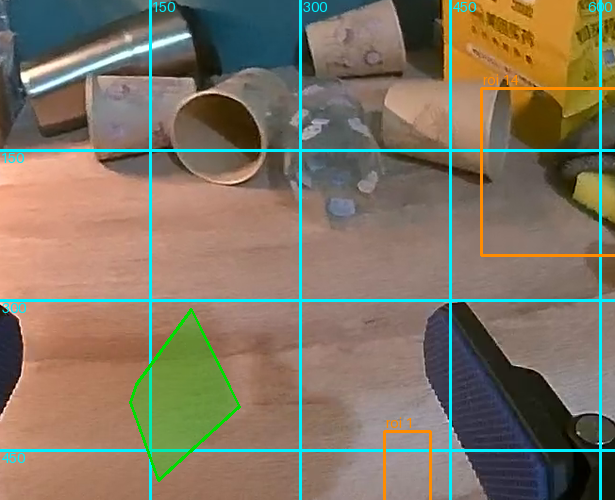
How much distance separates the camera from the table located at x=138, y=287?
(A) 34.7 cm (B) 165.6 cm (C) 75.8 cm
A
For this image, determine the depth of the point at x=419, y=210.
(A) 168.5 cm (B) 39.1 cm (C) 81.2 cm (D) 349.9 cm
B
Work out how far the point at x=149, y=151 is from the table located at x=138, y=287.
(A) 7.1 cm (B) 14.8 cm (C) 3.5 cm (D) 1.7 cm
B
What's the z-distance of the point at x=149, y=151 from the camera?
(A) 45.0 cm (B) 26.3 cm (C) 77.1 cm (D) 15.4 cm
A
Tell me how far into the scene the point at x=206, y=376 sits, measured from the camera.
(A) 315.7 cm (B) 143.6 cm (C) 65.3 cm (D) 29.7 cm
D
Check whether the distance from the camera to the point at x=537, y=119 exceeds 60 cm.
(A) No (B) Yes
A
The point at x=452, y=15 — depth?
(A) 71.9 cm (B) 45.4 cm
B
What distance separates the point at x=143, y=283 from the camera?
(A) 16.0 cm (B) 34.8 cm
B
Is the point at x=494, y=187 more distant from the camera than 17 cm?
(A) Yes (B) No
A
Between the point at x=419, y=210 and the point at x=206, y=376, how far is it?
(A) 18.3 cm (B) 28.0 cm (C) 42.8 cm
A
